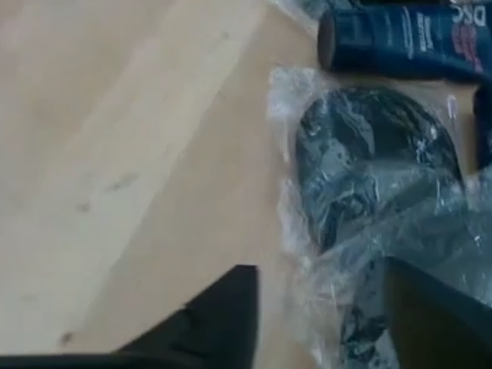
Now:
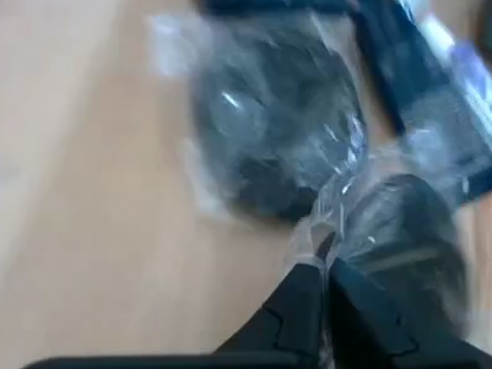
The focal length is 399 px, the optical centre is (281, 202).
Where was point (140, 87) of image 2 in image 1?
[250, 121]
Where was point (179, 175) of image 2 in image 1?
[277, 214]
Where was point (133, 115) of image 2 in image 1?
[239, 148]
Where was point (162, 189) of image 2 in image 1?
[259, 226]
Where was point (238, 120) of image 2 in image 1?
[344, 167]
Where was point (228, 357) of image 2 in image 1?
on the gripper
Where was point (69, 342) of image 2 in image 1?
out of view
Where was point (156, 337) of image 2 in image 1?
out of view
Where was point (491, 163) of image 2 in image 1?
out of view
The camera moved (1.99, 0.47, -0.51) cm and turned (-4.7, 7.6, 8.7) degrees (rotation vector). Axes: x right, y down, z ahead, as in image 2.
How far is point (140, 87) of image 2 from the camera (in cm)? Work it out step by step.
Match in image 1: (250, 121)
Lens distortion: small
With the camera's turn undone = (250, 121) rotated by (4.7, -7.6, -8.7) degrees = (180, 94)
Disparity in x = 180 - 140 = 40 px
Pixels from centre = 180 - 281 = -101 px
Depth = (focal length · move right - pixels from centre · move ahead) / disparity = (399 · 1.99 - (-101) · (-0.51)) / 40 = (794.01 - 51.51) / 40 = 742.5 / 40 = 18.6 cm
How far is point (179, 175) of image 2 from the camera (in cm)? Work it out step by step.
Match in image 1: (277, 214)
Lens distortion: small
With the camera's turn undone = (277, 214) rotated by (4.7, -7.6, -8.7) degrees = (223, 186)
Disparity in x = 223 - 179 = 44 px
Pixels from centre = 223 - 281 = -58 px
Depth = (focal length · move right - pixels from centre · move ahead) / disparity = (399 · 1.99 - (-58) · (-0.51)) / 44 = (794.01 - 29.58) / 44 = 764.43 / 44 = 17.4 cm
